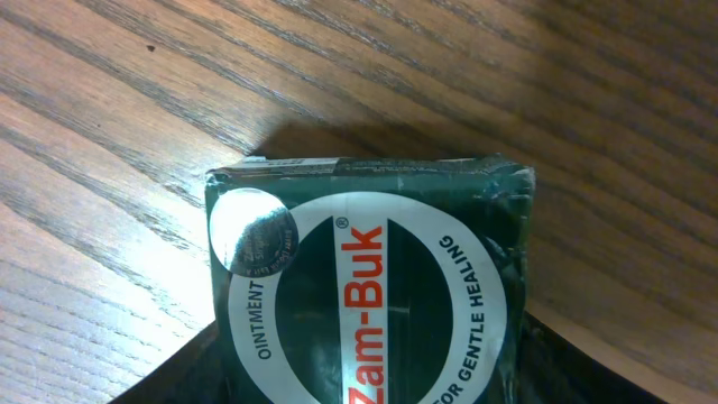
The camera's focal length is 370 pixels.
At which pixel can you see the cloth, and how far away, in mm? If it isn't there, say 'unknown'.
unknown
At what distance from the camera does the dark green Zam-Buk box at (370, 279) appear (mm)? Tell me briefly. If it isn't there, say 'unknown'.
The dark green Zam-Buk box at (370, 279) sits 67mm from the camera.
